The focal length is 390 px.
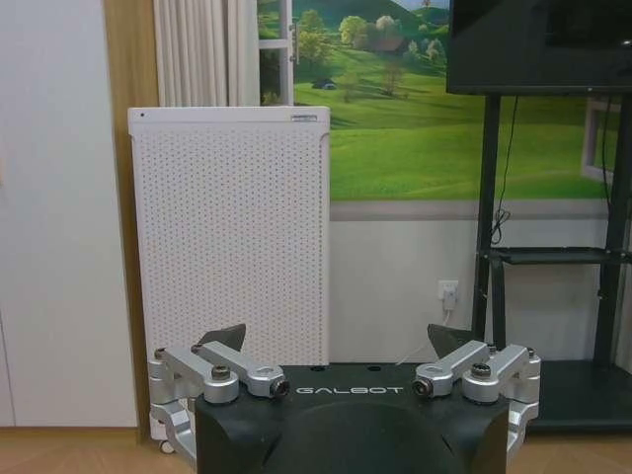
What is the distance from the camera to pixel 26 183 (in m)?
1.124

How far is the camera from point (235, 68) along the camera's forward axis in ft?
4.561

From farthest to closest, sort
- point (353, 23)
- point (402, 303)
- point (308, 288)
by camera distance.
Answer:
point (402, 303) → point (353, 23) → point (308, 288)

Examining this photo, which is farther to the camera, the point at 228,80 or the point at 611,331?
the point at 611,331

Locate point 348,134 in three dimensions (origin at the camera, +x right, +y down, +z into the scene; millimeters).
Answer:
(124, -433, 1570)

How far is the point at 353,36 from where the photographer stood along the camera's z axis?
150.9 cm

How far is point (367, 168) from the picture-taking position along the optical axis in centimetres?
158.9

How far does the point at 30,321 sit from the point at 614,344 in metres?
2.202

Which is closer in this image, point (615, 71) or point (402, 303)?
point (615, 71)

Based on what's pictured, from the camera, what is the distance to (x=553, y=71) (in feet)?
4.186

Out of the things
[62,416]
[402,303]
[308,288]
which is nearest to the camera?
[308,288]

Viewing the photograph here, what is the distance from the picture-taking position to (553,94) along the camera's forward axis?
1315 mm

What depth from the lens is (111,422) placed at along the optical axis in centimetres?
124.3

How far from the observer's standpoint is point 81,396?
4.031 feet

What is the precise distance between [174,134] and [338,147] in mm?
705

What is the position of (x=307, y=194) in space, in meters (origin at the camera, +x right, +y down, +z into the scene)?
(-0.028, -0.133, 1.090)

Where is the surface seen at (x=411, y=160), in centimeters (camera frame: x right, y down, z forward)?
(38.2, -33.1, 158.0)

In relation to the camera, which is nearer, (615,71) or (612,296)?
(615,71)

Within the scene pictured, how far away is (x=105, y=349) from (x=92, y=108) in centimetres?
72.3

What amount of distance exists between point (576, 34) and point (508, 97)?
304 mm

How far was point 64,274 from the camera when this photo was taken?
116.4 centimetres

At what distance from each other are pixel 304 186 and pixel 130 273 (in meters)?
0.602

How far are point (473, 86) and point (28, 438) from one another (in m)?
1.893
